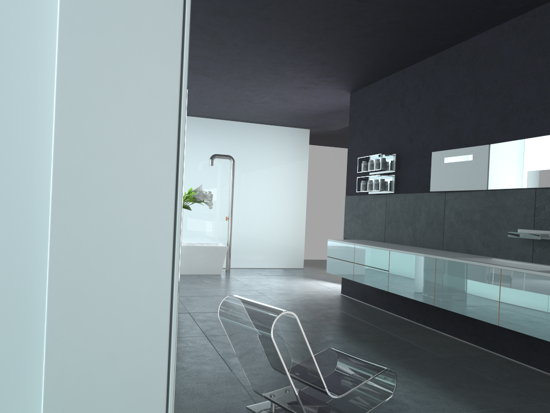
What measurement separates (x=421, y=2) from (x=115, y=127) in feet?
15.0

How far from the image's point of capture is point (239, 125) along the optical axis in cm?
1224

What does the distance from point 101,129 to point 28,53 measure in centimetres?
51

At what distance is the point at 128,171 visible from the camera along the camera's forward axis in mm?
1516

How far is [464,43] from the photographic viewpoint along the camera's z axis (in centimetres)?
609

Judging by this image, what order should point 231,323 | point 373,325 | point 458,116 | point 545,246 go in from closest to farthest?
1. point 231,323
2. point 545,246
3. point 458,116
4. point 373,325

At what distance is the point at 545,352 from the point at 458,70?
11.7ft

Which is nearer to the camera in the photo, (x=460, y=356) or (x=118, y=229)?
(x=118, y=229)

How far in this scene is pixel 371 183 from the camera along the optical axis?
7798mm

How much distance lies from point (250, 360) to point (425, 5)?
414cm

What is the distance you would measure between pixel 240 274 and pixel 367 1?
7.31m

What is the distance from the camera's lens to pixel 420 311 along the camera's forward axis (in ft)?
22.1

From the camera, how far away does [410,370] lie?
15.3 feet

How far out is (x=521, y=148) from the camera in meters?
5.14

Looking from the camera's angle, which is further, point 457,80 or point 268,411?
point 457,80

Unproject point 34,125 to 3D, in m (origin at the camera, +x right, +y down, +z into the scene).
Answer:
(-0.55, -0.21, 1.08)

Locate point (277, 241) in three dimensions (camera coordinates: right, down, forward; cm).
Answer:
(6, 66, 1265)

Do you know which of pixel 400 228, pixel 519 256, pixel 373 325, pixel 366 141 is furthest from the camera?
pixel 366 141

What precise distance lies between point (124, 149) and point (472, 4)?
4824 millimetres

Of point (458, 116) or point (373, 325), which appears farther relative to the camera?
point (373, 325)

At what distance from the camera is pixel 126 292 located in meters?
1.52

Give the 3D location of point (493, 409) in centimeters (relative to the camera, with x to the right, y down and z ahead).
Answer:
(174, 153, 380)

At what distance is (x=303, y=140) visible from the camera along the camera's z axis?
12.8 meters
